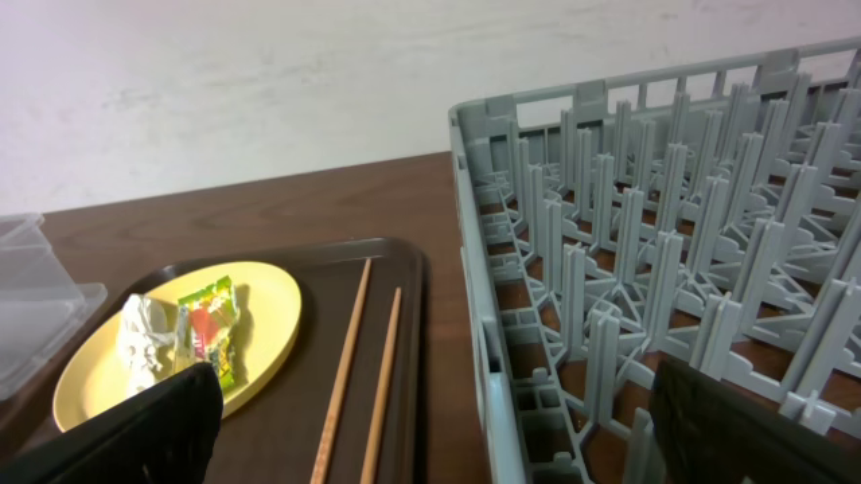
[request] How far forward, along the gripper's axis, is the chopsticks near (346,360) from the tips of the jaws, in cm? A rough figure will do.
[reply] 18 cm
[request] Please report the left/right offset of the plate near (275,312) from the gripper. Answer in cm. A rough figure will do.
[reply] left 13 cm
[request] Relative to my fingertips, how far to the side is the chopsticks near (346,360), in cm? A rough figure will do.
[reply] left 6 cm
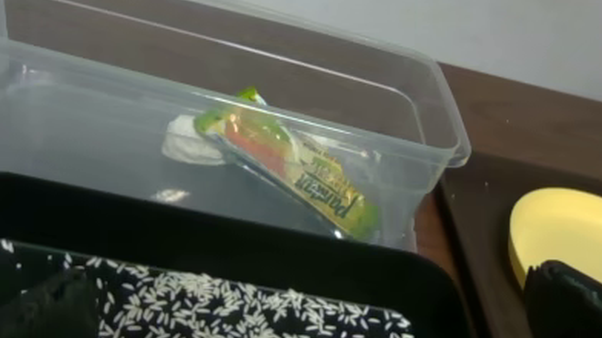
[request] How far forward, along the gripper's axis, is the wrapper near (291,151) from the tips of the jaws, in cm? A rough figure will do.
[reply] 16 cm
[request] Please report the left/right offset of the tub near (43,68) from the gripper. Answer in cm. A rough figure will do.
[reply] left 13 cm
